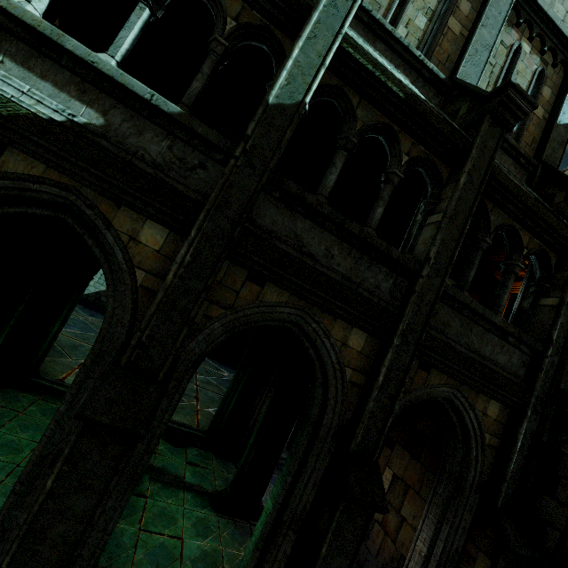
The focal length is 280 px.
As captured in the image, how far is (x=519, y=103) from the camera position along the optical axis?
4.60m

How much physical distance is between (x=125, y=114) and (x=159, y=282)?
2025 mm

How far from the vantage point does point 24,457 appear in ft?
17.8

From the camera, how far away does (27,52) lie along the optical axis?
3.09 m

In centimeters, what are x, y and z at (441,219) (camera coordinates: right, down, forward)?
(251, -102, 452)

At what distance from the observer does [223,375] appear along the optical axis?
16938mm

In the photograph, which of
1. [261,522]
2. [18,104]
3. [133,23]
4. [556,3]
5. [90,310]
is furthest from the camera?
[90,310]

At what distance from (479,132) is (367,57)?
2.23 m

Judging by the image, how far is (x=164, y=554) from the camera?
4.88 metres

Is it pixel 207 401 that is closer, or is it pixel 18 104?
pixel 18 104

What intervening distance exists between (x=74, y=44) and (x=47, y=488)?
4550mm

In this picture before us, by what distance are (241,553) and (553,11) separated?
14.6 m

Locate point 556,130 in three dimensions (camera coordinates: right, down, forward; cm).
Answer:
(699, -393, 730)

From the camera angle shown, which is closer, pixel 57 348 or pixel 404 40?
pixel 404 40

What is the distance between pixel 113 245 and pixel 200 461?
7041 mm

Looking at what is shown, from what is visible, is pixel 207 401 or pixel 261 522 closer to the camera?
pixel 261 522

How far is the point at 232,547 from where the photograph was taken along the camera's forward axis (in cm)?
568

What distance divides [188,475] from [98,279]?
49.4ft

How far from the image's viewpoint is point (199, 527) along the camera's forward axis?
574 cm

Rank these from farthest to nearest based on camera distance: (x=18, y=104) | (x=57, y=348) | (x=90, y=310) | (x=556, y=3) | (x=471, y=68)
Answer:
(x=90, y=310) → (x=57, y=348) → (x=556, y=3) → (x=471, y=68) → (x=18, y=104)

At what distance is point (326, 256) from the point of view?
416cm

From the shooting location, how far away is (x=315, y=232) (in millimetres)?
4113

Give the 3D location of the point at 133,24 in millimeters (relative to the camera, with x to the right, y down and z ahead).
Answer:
(-1878, -3240, 3545)
